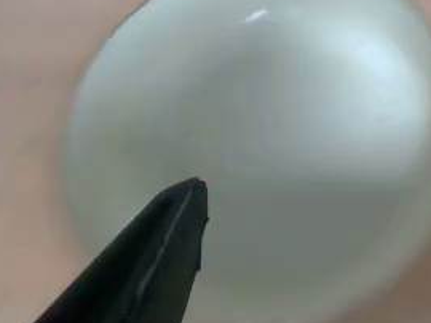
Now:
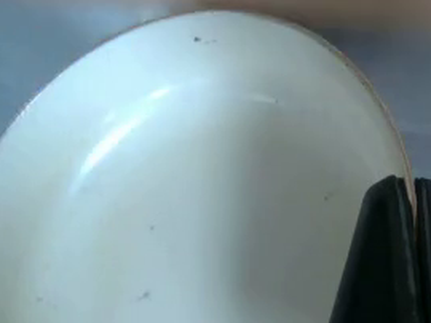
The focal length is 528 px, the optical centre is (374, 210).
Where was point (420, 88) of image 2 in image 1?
hidden
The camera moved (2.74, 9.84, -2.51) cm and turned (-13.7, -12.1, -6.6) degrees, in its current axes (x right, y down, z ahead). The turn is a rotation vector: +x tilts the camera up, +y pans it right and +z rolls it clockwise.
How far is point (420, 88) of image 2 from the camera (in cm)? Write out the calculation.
Match in image 1: hidden, so can't triangulate
Depth by eye: about 58.6 cm
